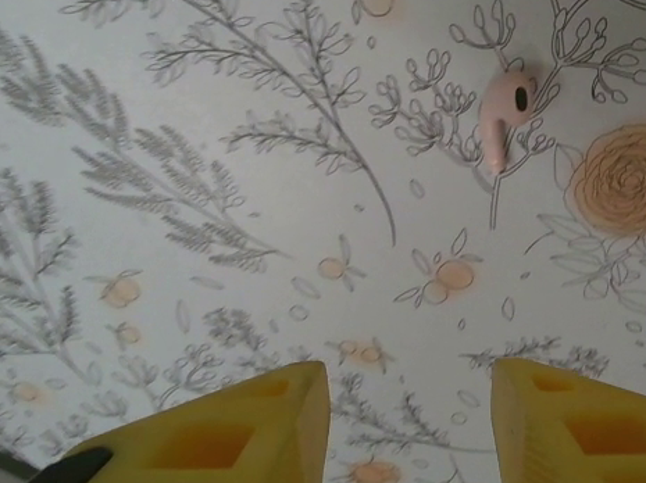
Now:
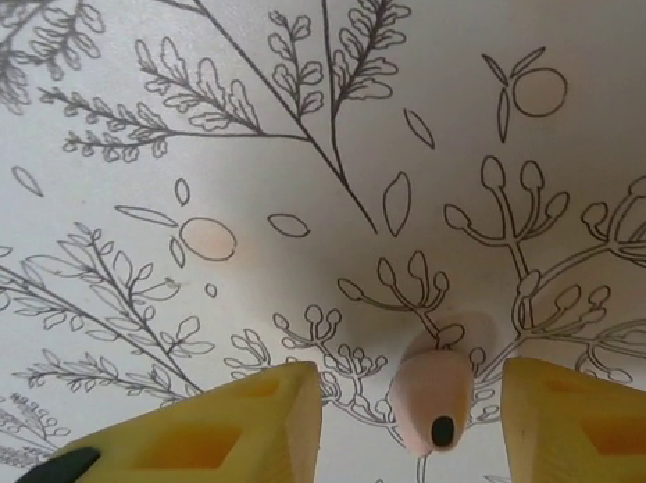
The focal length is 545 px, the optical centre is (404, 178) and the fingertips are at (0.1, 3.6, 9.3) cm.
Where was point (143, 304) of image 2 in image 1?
[326, 59]
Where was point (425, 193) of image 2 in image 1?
out of view
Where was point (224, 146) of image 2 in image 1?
out of view
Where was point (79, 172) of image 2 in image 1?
out of view
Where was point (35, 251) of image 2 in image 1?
[267, 19]
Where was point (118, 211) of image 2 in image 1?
out of view
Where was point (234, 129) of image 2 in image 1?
out of view
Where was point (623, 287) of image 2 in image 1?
[613, 18]
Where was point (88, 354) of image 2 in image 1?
[278, 112]
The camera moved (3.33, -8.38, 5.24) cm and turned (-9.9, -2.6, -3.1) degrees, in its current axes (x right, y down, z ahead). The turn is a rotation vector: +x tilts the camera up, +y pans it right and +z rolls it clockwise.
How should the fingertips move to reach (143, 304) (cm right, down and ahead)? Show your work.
Same point in image 1: (326, 59)
Lens distortion: small
Without the rotation = (326, 59) rotated by (9.9, 2.6, 3.1) degrees = (357, -47)
Shift in y = -47 − 304 = -351 px
Pixels from centre = -47 − 178 = -225 px
Depth = (focal length × move down − pixels from centre × move ahead) ÷ shift = (545 × (-8.38) − (-225) × 5.24) ÷ (-351) = (-4567.1 − (-1179)) ÷ (-351) = -3388.1 ÷ (-351) = 9.7 cm
Right of the camera = (x − centre x) × depth ÷ focal length = (143 − 404) × 9.7 ÷ 545 = -4.6 cm
Down from the camera = (y − centre y) × depth ÷ focal length = (304 − 178) × 9.7 ÷ 545 = 2.2 cm
Offset = (right, down, depth) − fingertips = (-4.6, 2.2, 9.7) − (0.1, 3.6, 9.3) = (-4.7, -1.4, 0.4) cm
Would closing now pinch that exact spot? maybe
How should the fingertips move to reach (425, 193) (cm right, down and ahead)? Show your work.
Same point in image 1: out of view, so can't triangulate
Depth ≈ 7.8 cm
Right of the camera = (x − centre x) × depth ÷ focal length = (425 − 404) × 7.8 ÷ 545 = 0.3 cm
Down from the camera = (y − centre y) × depth ÷ focal length = (193 − 178) × 7.8 ÷ 545 = 0.2 cm
Offset = (right, down, depth) − fingertips = (0.3, 0.2, 7.8) − (0.1, 3.6, 9.3) = (0.2, -3.4, -1.5) cm
Would closing now pinch that exact spot? no
